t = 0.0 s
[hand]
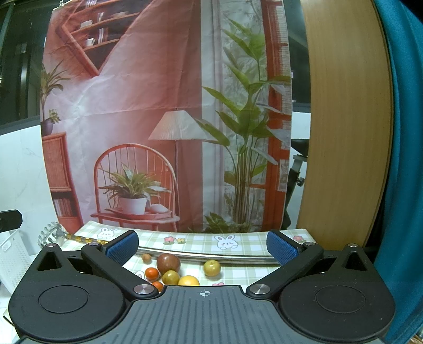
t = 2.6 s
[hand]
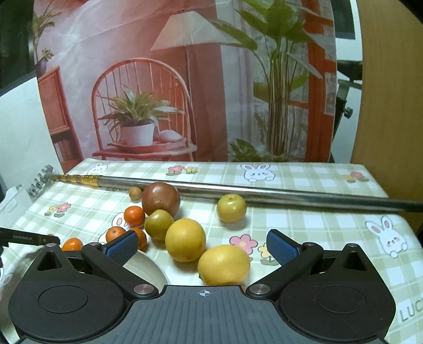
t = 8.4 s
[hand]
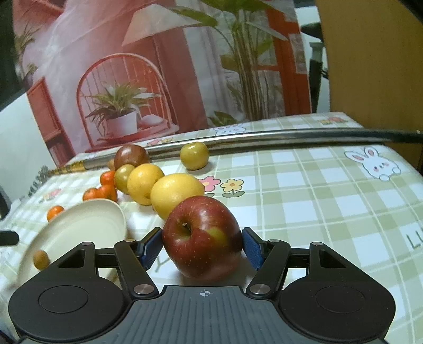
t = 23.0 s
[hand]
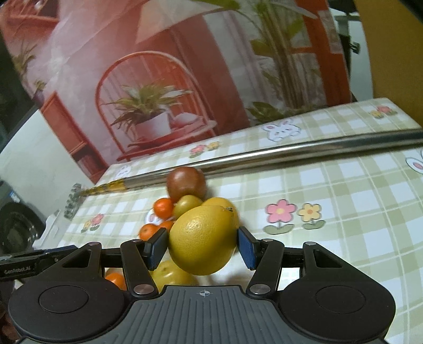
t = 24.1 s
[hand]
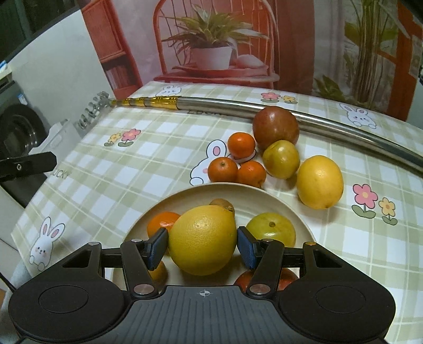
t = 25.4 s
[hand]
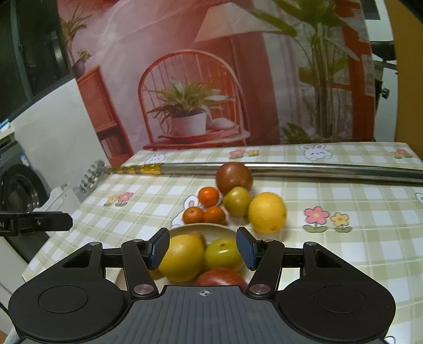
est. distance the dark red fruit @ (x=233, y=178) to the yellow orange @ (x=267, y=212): 10cm
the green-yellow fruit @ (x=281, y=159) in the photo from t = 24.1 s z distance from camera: 21cm
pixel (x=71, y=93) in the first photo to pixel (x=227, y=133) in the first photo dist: 76cm
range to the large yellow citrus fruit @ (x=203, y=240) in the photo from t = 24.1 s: 12cm
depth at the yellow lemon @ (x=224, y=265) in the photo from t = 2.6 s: 20cm
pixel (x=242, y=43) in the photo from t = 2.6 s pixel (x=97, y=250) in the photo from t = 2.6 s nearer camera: Pixel (x=97, y=250) in the photo from t = 2.6 s
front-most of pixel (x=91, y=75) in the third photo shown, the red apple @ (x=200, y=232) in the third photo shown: The red apple @ (x=200, y=232) in the third photo shown
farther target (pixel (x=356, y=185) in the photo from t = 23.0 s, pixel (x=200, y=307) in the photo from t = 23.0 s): Pixel (x=356, y=185) in the photo from t = 23.0 s
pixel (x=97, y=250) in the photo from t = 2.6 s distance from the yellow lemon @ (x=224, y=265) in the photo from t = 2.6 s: 15cm
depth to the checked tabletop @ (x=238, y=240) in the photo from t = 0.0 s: 67cm
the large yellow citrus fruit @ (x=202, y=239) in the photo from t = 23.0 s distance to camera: 12cm
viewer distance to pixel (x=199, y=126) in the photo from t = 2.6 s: 66cm
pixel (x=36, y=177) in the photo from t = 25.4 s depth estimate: 109cm
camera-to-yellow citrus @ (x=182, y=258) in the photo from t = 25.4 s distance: 21cm
